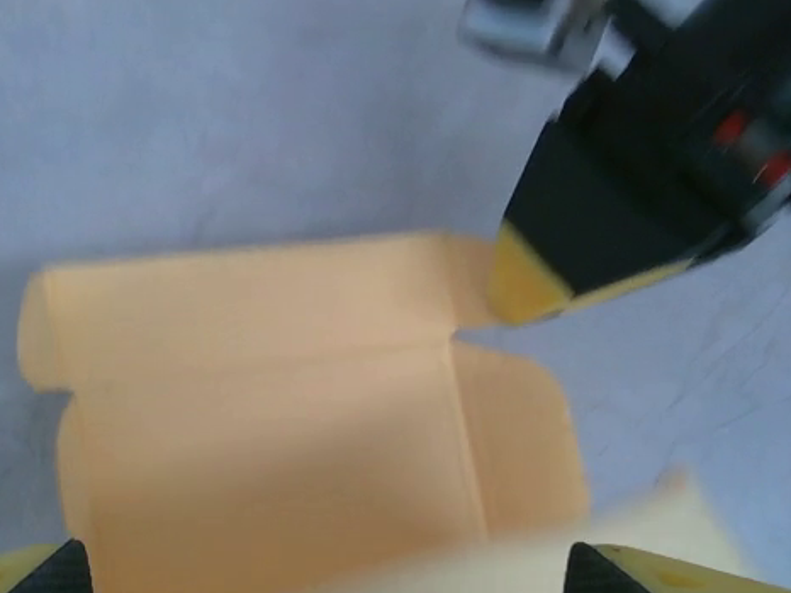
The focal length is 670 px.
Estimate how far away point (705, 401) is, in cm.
32.0
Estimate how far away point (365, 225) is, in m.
0.31
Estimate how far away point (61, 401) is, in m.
0.23
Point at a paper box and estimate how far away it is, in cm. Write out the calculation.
Pixel: (286, 429)
Edge pixels: (59, 465), (496, 353)
Apparent size = √((496 - 59)² + (465 - 353)²) = 451 px
True size ≈ 17.0 cm
Distance = focal length × true size / apparent size = 670 × 17.0 / 451 = 25.3 cm
